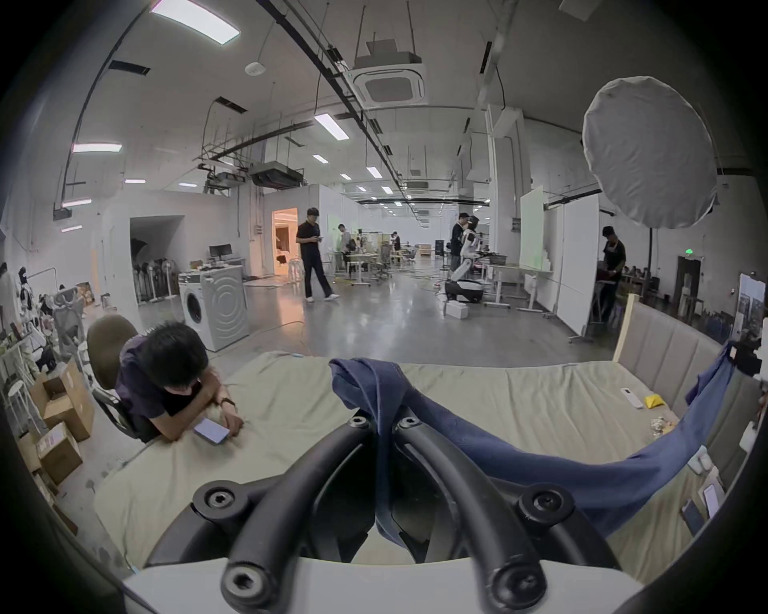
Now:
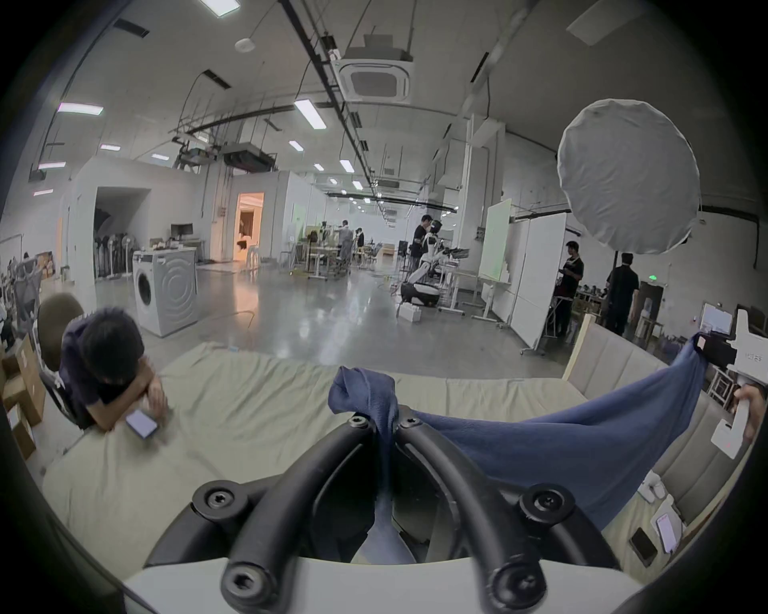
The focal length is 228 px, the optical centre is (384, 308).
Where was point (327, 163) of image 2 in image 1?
[353, 172]
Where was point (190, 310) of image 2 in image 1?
[240, 325]
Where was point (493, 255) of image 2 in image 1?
[532, 244]
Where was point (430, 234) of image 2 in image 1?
[468, 230]
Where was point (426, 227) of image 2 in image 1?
[463, 224]
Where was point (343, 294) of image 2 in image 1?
[386, 297]
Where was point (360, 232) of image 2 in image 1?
[396, 235]
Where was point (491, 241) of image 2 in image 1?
[528, 231]
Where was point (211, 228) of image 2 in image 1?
[249, 247]
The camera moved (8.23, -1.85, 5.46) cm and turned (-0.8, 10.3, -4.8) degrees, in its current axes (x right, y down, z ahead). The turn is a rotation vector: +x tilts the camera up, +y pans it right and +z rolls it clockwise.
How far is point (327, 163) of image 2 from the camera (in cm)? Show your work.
Same point in image 1: (353, 172)
Lens distortion: too large to triangulate
Estimated depth ≈ 652.2 cm
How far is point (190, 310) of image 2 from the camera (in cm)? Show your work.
Same point in image 1: (240, 325)
Lens distortion: too large to triangulate
Estimated depth ≈ 190.2 cm
